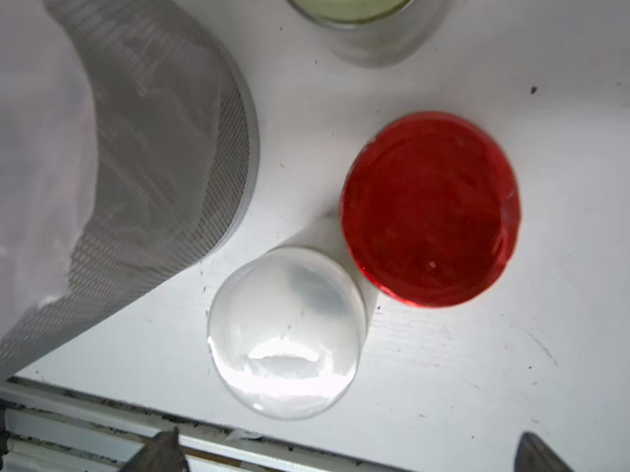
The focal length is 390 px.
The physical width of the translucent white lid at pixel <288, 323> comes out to 6 centimetres.
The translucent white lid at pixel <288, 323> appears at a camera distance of 15 centimetres.
